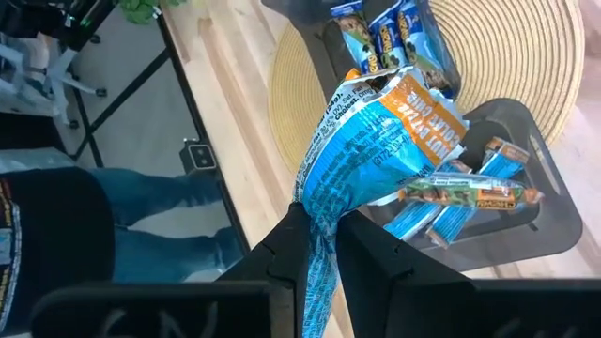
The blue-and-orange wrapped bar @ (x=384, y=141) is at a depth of 3.1 inches.
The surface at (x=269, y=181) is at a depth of 18.8 inches.
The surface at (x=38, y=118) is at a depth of 93.1 inches.
